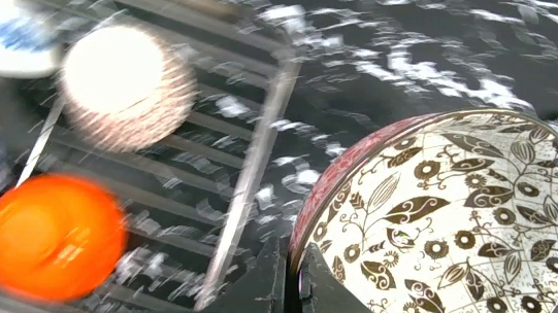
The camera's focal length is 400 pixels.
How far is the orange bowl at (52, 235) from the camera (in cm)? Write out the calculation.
True span ≈ 10.4 cm
Opposite edges: (53, 175), (53, 301)
Apparent span = 301 - 175 = 126 px
Distance = focal length · true span / apparent span = 400 · 10.4 / 126 = 33.0 cm
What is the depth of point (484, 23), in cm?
47.5
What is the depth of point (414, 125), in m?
0.14
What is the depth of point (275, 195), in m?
0.42
